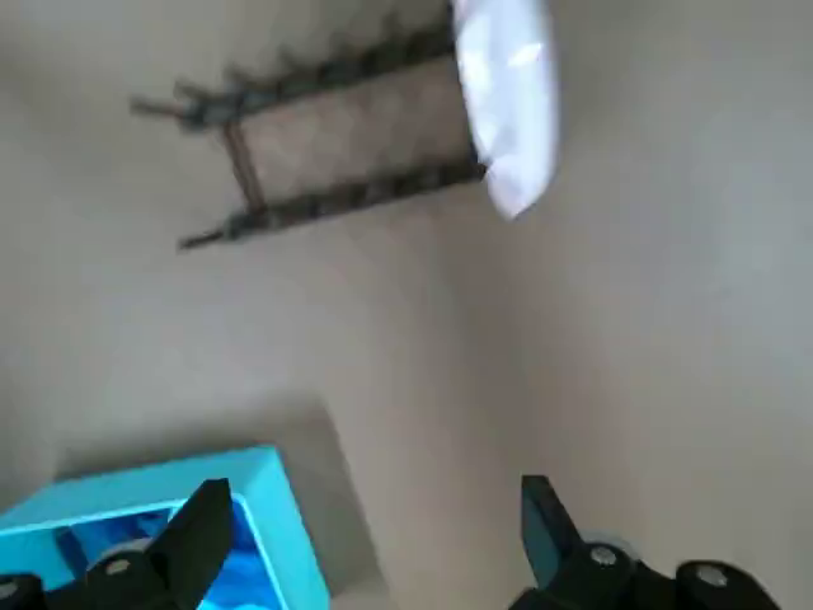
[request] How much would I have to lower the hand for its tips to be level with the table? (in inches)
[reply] 13.1 inches
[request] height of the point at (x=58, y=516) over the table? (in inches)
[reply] 3.9 inches
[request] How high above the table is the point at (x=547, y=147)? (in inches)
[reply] 7.4 inches
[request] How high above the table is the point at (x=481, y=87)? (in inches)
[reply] 4.9 inches
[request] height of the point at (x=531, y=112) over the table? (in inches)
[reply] 7.6 inches
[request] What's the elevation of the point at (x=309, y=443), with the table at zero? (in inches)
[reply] 0.0 inches
